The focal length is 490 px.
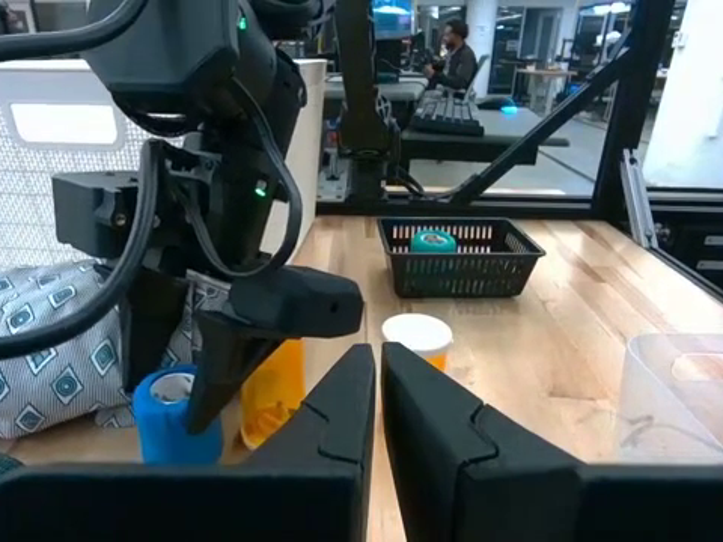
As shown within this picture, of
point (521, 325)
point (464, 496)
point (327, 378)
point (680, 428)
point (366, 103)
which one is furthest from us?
point (366, 103)

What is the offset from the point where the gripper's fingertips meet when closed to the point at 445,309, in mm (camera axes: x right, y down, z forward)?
(80, 19, 388)

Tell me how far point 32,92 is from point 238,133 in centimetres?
21.8

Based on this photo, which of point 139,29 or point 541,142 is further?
point 541,142

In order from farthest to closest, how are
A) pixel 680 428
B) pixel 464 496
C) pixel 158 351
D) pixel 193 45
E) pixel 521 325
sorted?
pixel 521 325 > pixel 158 351 > pixel 680 428 > pixel 193 45 > pixel 464 496

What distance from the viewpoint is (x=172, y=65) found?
0.179 metres

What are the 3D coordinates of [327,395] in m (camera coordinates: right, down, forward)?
(-0.005, 0.020, 0.077)

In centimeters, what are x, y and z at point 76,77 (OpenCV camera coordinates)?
(-20.2, -13.7, 33.3)

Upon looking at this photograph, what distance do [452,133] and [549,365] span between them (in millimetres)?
851

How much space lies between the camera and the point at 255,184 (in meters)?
0.233

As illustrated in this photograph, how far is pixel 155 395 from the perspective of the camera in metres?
0.273

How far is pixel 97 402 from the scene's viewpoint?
31.5 cm

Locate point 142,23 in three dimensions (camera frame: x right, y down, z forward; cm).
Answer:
(-8.2, -9.2, 17.7)

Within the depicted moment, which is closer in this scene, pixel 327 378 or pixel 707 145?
pixel 327 378

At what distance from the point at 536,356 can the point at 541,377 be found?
3.1 centimetres

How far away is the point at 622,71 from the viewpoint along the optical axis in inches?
27.45

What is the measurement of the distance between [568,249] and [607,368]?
283 mm

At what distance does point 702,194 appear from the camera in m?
0.814

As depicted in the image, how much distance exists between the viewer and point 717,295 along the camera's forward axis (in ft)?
1.799

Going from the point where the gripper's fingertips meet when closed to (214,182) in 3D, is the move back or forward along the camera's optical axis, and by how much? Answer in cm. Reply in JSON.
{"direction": "forward", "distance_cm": 12.0}

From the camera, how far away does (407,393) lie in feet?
0.271

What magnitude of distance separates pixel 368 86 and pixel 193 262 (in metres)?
0.462

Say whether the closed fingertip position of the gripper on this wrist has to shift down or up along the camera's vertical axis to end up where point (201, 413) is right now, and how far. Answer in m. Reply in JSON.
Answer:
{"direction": "down", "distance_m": 0.056}

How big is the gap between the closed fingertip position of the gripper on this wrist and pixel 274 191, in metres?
0.154

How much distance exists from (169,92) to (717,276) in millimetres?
898

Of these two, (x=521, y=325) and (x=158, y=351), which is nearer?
(x=158, y=351)

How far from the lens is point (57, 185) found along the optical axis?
22.2cm
